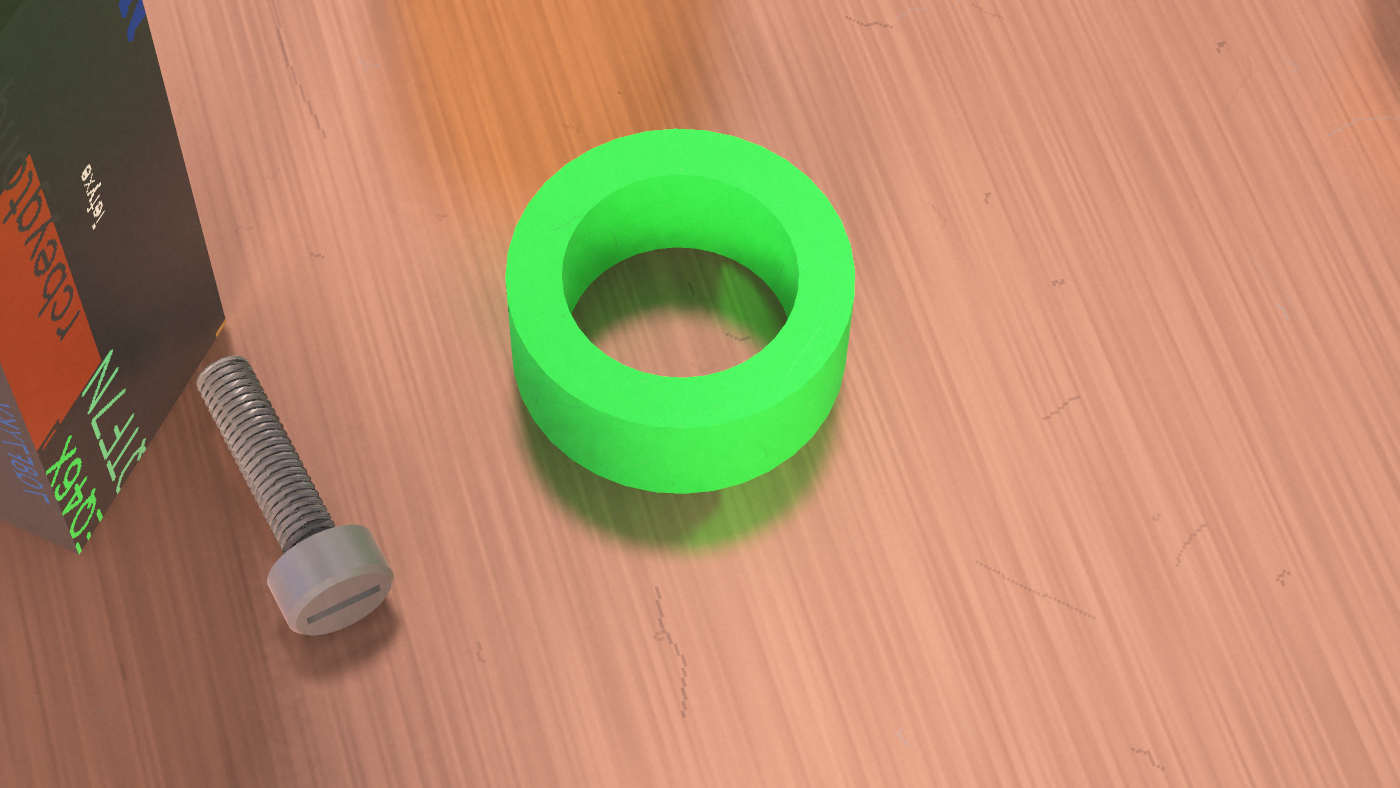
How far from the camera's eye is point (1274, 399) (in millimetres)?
392

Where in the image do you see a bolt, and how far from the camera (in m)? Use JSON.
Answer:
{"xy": [315, 551], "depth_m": 0.362}

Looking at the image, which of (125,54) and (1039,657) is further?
(1039,657)

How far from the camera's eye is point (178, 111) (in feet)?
1.353

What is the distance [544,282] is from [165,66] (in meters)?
0.078

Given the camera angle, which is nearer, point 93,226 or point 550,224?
point 93,226

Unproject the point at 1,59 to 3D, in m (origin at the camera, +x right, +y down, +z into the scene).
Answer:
(-0.075, -0.036, 0.302)

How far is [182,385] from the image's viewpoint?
388 millimetres

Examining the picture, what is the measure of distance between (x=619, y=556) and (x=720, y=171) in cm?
5.5

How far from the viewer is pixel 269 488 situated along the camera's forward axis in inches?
14.60

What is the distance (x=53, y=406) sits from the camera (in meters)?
0.350

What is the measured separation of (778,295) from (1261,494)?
0.073 meters

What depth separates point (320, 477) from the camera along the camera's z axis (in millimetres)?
384

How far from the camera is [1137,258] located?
403mm

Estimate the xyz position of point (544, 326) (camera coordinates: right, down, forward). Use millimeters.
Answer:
(-21, -9, 374)

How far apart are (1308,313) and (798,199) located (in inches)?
2.99

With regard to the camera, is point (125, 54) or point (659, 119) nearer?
point (125, 54)

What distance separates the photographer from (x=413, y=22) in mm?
421
